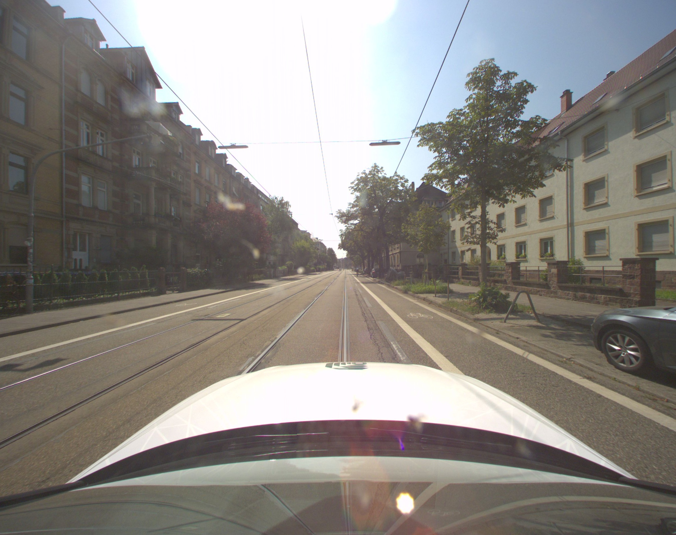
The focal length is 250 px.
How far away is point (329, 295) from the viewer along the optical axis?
14.3 meters

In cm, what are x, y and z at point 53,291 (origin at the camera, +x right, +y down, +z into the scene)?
(-1134, 99, 992)

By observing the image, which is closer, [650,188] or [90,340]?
[90,340]

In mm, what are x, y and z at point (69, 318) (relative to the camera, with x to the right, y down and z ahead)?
(-8727, 1657, 8077)

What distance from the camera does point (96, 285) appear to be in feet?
38.5

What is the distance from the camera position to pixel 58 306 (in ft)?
31.8

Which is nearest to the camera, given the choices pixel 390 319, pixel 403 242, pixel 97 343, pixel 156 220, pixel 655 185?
pixel 97 343

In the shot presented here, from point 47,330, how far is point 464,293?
16.0 m

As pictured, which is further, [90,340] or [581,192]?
[581,192]

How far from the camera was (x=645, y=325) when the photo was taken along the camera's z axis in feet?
11.4

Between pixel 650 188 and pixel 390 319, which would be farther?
pixel 650 188

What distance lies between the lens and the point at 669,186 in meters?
11.6

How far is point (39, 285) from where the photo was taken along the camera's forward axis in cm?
919

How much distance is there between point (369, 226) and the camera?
3088cm

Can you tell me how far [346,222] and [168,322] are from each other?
1058 inches

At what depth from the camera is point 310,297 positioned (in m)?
13.3

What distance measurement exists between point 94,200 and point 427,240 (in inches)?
876

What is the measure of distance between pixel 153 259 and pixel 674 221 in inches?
1119

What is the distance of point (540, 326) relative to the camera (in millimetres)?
6677

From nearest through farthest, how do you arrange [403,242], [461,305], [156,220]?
[461,305]
[156,220]
[403,242]

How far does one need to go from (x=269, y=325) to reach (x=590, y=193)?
66.2ft

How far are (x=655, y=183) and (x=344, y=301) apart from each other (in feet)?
52.8

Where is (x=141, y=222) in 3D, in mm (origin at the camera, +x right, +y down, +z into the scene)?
(-15648, -3304, 19661)
